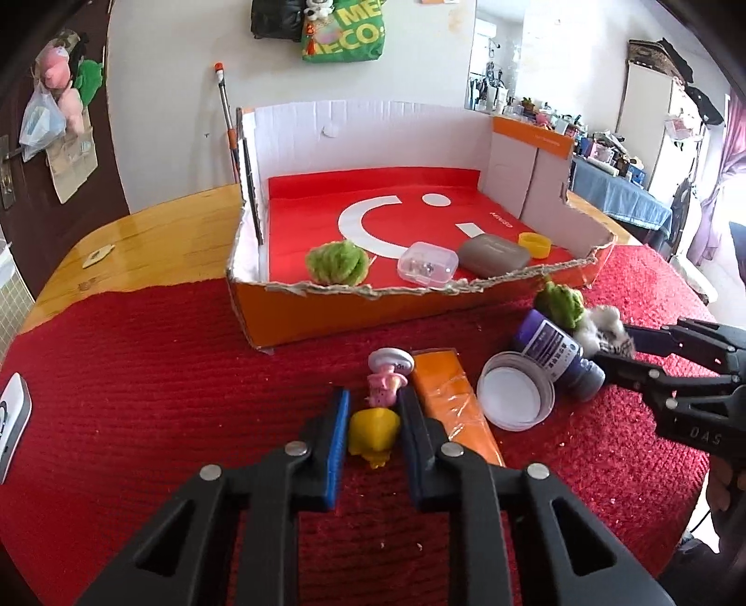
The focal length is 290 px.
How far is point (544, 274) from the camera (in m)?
0.123
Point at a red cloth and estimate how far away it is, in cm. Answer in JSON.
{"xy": [140, 373], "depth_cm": 12.1}
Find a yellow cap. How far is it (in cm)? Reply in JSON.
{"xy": [534, 245], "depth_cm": 19.9}
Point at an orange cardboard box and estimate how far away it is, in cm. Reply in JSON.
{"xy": [327, 313], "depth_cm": 12.5}
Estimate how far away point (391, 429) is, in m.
0.102
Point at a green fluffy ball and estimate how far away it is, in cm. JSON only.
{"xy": [337, 264], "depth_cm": 15.0}
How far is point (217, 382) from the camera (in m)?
0.124
